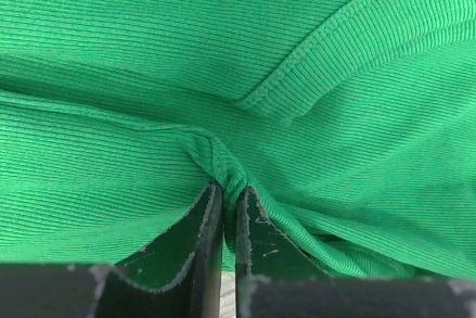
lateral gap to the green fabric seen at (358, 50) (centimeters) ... 4.7 to the right
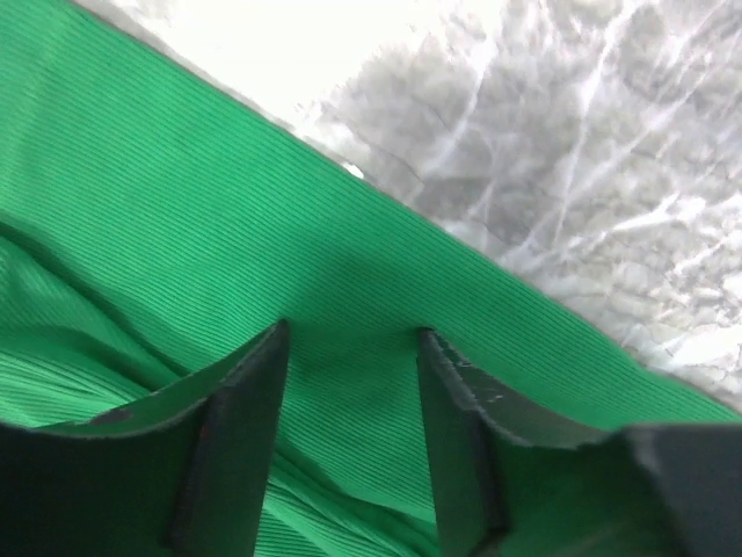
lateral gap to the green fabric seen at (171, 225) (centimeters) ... 5.5 to the left
